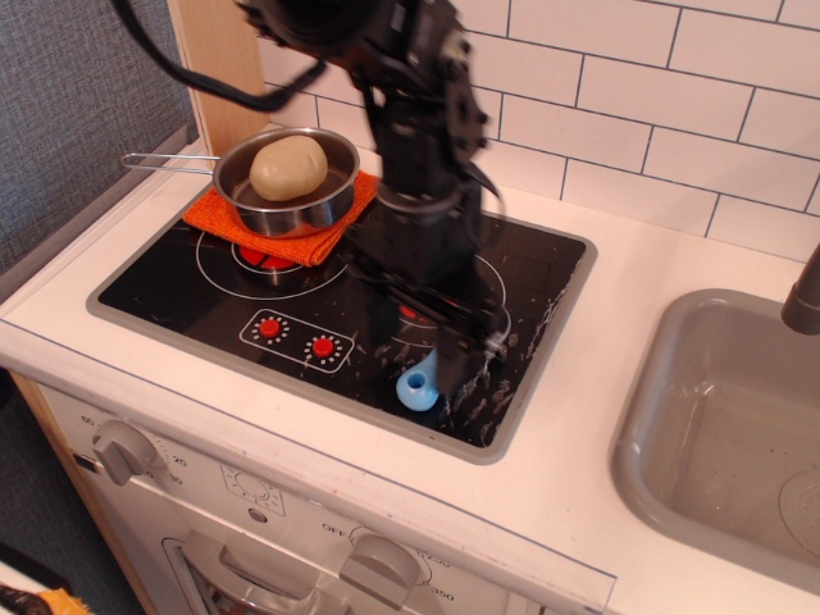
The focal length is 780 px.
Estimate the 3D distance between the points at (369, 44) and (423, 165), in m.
0.09
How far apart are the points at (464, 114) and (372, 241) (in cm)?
9.4
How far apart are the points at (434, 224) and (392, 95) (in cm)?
6.3
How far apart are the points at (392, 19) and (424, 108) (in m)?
0.08
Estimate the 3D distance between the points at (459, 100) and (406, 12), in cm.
5.5
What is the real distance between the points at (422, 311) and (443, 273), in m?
0.03
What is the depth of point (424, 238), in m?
0.36
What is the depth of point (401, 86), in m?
0.31
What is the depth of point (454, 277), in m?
0.38
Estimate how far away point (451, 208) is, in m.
0.37
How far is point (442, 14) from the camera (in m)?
0.29
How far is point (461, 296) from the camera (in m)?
0.37
